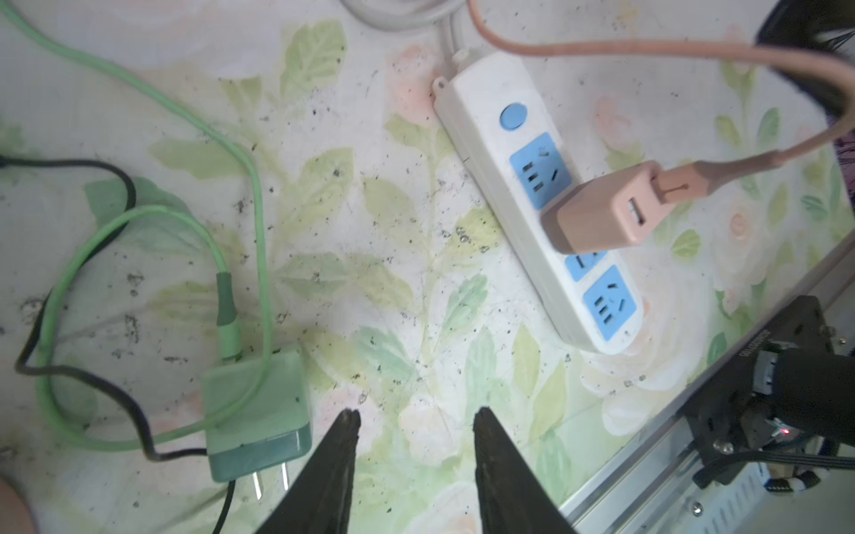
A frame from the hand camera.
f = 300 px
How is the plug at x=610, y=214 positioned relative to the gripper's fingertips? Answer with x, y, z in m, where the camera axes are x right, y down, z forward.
(0.089, -0.069, 0.042)
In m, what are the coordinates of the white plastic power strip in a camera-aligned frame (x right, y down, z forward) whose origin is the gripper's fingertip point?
(0.043, -0.129, 0.076)
